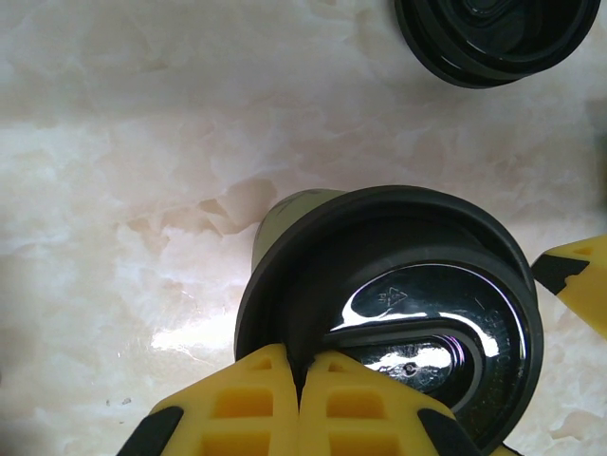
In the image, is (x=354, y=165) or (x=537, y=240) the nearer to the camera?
(x=354, y=165)

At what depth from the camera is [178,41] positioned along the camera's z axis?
0.558 feet

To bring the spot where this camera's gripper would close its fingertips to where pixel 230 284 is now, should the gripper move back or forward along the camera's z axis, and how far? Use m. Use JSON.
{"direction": "forward", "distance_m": 0.110}

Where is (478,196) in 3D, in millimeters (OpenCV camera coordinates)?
(108, -21, 221)

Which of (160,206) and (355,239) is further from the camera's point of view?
(160,206)

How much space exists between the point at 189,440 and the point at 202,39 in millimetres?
169

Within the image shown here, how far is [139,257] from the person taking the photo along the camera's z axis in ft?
0.624

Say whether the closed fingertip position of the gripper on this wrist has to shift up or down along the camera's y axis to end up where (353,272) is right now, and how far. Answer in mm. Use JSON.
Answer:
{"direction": "up", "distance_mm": 25}

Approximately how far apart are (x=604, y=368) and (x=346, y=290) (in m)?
0.307

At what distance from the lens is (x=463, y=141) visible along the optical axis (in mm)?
210

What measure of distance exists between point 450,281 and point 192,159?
0.451 feet

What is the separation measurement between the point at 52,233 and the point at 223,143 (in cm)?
9.3

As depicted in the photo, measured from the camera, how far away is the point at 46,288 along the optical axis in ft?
0.606

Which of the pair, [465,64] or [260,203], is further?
[260,203]

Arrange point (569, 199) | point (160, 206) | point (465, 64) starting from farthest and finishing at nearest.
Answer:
point (569, 199), point (160, 206), point (465, 64)

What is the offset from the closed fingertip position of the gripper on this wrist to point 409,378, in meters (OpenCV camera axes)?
(0.029, 0.005, 0.005)

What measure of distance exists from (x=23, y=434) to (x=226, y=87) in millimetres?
213

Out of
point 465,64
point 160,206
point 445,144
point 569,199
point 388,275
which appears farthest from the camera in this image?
point 569,199

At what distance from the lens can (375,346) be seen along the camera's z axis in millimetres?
92

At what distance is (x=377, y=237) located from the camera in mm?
88

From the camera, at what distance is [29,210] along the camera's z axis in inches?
6.88

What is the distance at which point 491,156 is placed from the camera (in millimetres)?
216

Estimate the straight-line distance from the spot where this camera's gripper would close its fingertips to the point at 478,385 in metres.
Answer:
0.048

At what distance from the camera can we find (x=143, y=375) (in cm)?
20.6

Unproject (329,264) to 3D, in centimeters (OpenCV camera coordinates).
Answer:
(0.8, 0.8, 8.8)

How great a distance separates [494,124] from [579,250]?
93 mm

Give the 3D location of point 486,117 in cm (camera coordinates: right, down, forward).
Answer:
(10.7, -6.4, 20.9)
